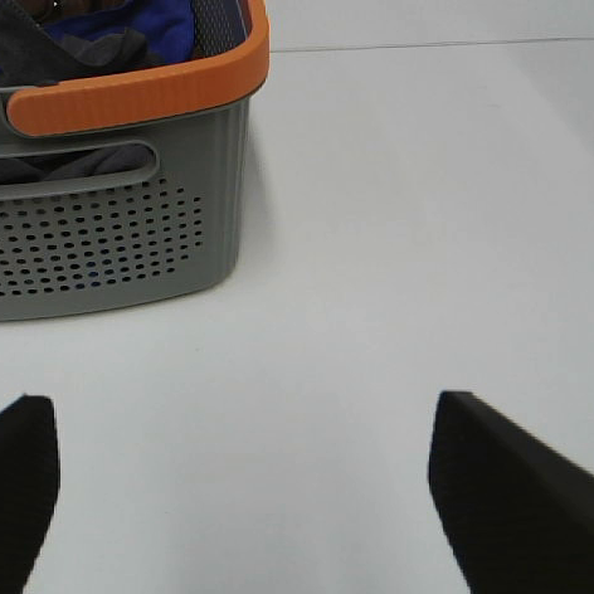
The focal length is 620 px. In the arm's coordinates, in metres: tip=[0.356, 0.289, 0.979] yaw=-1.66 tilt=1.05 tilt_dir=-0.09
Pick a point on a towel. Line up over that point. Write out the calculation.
Towel: pixel (50, 53)
Where the gripper would land: below the picture
Offset right in the picture ≈ -0.130 m
Offset up in the picture ≈ 0.343 m
Picture right, in the arm's axes = (cos(yaw), sin(yaw)) = (cos(-1.66), sin(-1.66)) = (-0.089, -0.996)
Picture up, in the arm's axes = (-sin(yaw), cos(yaw)) = (0.996, -0.089)
Move = offset right × picture right + offset up × picture up = -0.130 × (-0.089, -0.996) + 0.343 × (0.996, -0.089) = (0.353, 0.099) m
Goal = tip + move = (0.356, 0.289) + (0.353, 0.099) = (0.709, 0.388) m
Length of the move = √(0.353² + 0.099²) = 0.367 m
Lined up to begin with (within 0.02 m)? 0.367 ≥ 0.02, so no
